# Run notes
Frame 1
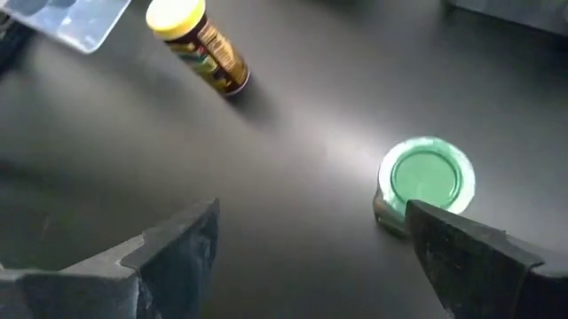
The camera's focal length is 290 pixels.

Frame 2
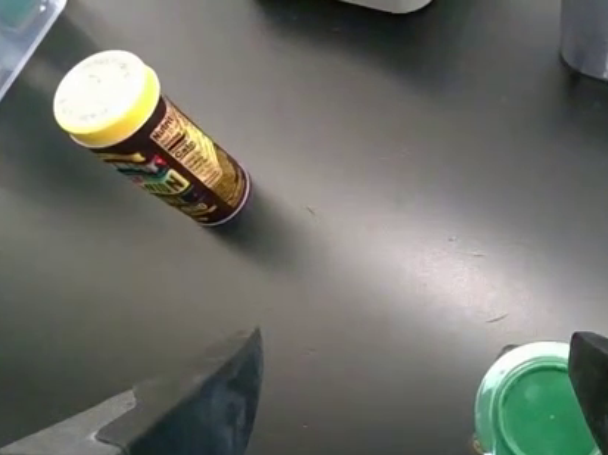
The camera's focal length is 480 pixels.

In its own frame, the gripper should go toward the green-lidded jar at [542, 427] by 0.038 meters to the right and 0.035 meters down.
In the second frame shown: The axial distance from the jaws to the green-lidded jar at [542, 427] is 0.016 meters.
